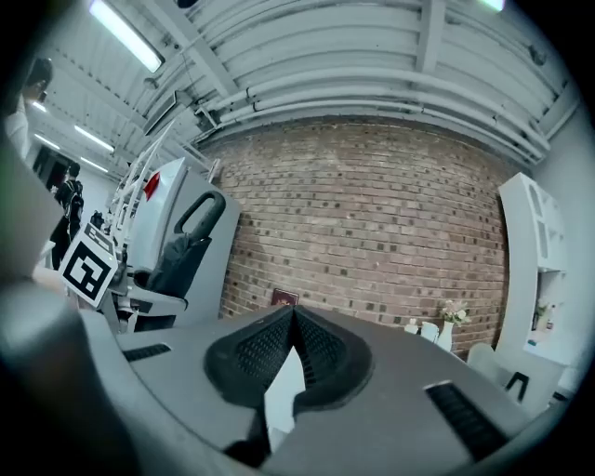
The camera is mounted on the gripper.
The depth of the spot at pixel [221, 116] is 118.2 cm.
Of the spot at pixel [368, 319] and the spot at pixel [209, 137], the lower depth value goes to the spot at pixel [368, 319].
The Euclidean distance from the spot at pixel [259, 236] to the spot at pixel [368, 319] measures 88.1 cm.
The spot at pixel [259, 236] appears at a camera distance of 100.1 cm.
